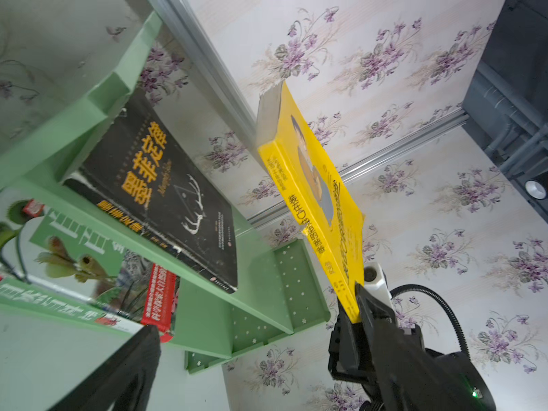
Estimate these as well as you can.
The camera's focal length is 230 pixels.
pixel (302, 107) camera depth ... 51.6 centimetres
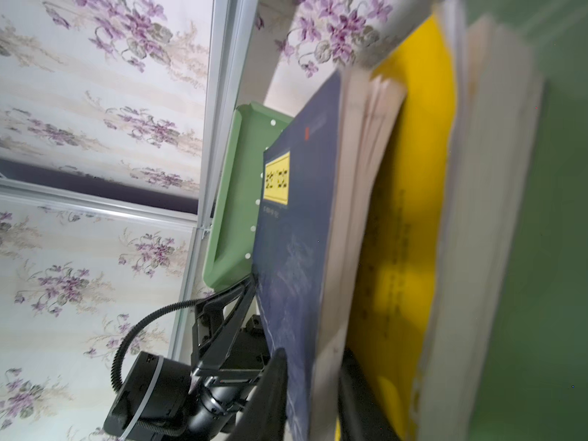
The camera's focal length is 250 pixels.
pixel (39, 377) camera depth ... 61.1 centimetres
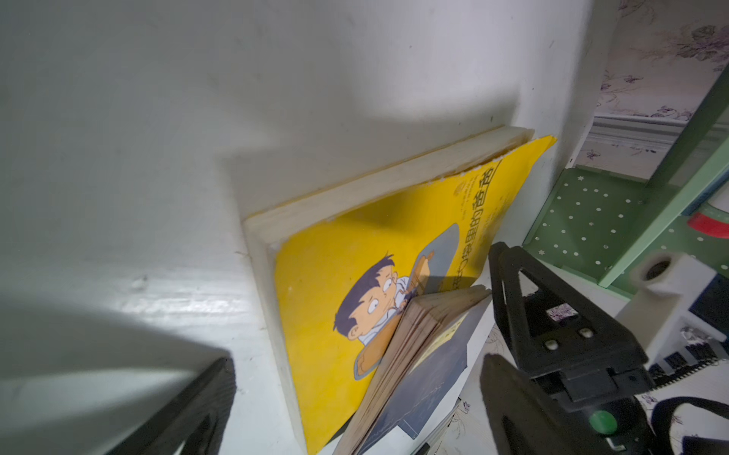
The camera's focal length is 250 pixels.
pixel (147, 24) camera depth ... 5.0 centimetres
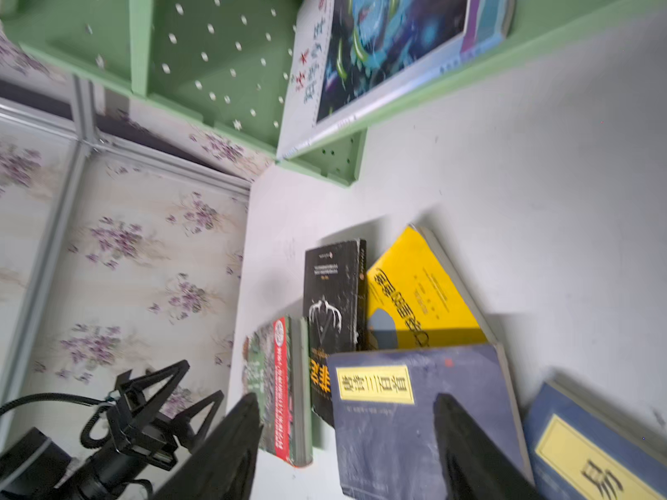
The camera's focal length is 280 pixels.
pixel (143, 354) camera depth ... 67.7 centimetres
